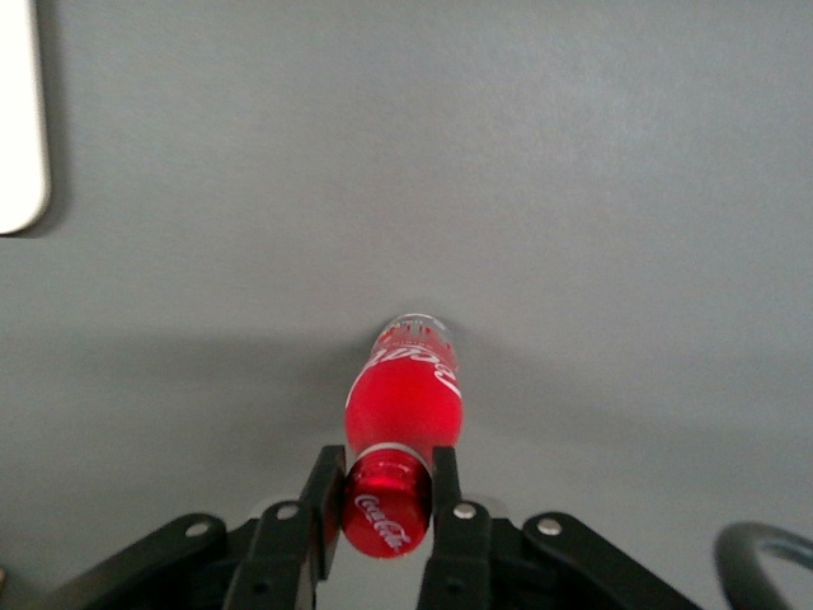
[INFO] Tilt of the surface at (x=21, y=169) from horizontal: 1°
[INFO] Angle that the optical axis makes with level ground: 80°
